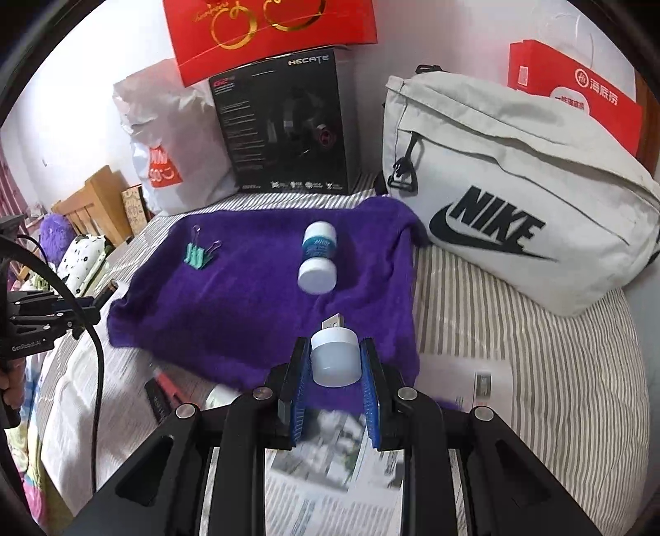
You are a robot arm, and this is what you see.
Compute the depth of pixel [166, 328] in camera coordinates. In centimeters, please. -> approx. 24.4 centimeters
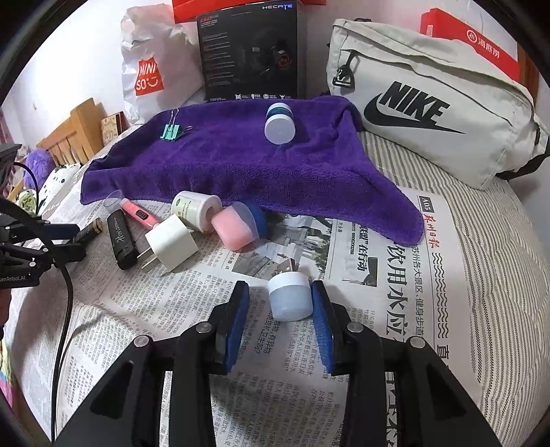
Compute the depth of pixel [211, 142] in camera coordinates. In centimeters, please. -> approx. 25.5 centimeters
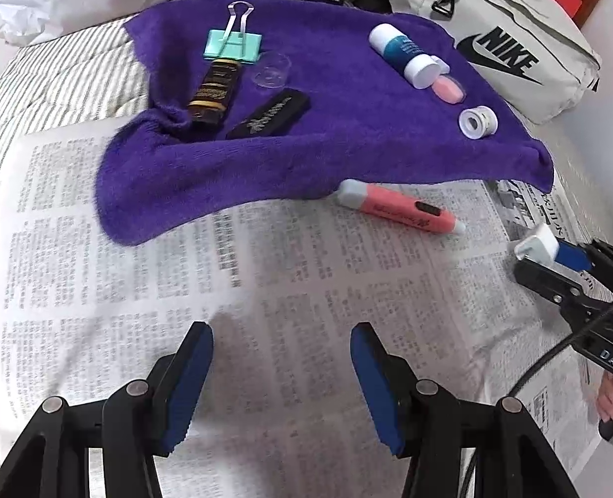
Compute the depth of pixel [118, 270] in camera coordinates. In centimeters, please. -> approx. 12.7 centimeters
